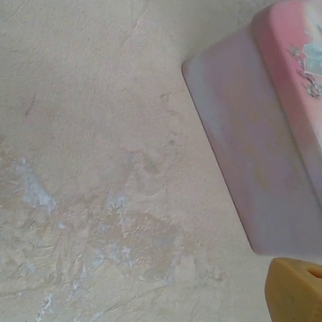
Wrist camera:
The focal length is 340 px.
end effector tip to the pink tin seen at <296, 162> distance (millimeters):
176
